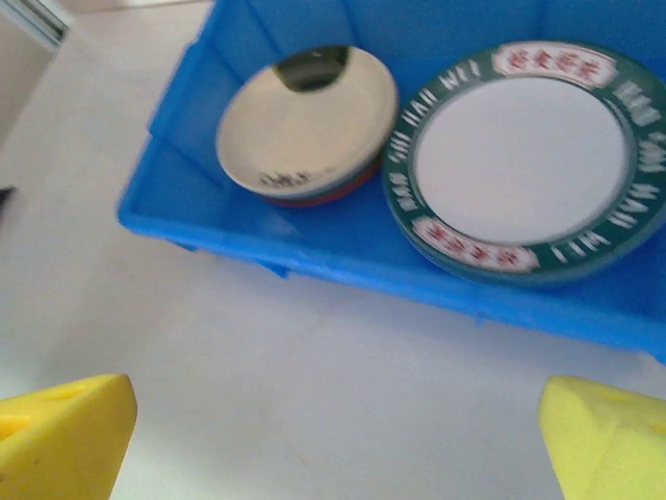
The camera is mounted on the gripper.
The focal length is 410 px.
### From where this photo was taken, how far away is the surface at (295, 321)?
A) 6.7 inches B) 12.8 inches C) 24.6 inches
B

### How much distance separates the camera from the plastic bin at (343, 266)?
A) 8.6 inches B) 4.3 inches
A

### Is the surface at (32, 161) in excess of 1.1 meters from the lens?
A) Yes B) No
B

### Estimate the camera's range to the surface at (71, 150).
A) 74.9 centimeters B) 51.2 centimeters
B

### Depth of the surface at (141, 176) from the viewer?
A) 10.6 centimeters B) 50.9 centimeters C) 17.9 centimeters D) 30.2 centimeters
D

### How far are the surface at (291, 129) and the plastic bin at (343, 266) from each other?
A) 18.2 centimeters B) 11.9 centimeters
A

